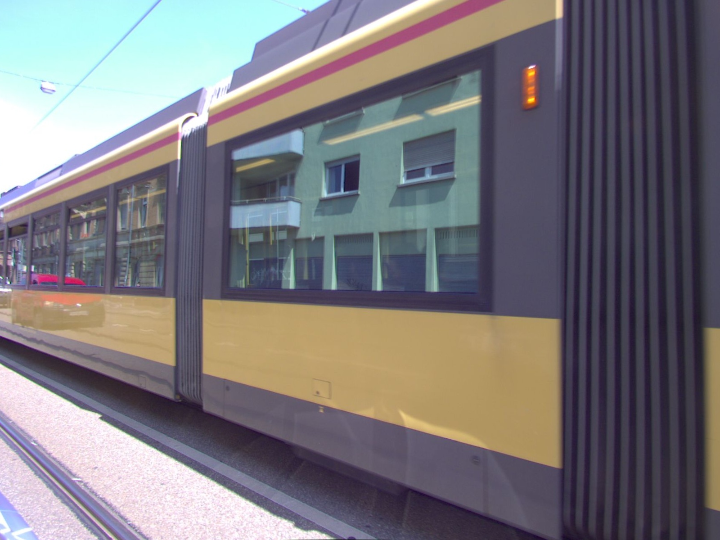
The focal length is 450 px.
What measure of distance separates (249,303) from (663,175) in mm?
2708

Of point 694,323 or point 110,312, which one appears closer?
point 694,323

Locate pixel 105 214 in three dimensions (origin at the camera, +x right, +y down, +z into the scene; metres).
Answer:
(-3.14, -0.67, 5.40)

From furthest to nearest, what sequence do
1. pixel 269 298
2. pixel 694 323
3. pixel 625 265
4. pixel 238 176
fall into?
pixel 238 176 → pixel 269 298 → pixel 625 265 → pixel 694 323

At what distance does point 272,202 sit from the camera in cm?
327

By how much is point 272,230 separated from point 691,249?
2438 mm

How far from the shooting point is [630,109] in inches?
71.8

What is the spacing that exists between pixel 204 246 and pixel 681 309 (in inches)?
150

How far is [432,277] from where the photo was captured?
2394mm

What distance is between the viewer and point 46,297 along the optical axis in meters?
6.79

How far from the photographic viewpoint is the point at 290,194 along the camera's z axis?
3.19 meters

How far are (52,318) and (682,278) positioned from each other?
7.57m

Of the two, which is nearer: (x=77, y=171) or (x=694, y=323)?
(x=694, y=323)

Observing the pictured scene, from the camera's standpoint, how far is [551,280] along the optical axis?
211cm

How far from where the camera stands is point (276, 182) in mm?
3273

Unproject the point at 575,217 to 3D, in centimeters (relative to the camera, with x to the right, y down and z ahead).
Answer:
(205, -49, 438)

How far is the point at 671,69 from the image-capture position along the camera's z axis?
176cm

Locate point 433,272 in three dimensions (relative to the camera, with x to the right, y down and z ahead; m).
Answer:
(0.38, 0.01, 2.40)

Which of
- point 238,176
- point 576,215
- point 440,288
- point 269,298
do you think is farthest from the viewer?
point 576,215

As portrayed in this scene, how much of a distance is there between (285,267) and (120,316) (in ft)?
9.47

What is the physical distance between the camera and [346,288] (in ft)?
9.56

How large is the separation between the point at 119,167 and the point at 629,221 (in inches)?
204

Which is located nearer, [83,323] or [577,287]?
[577,287]
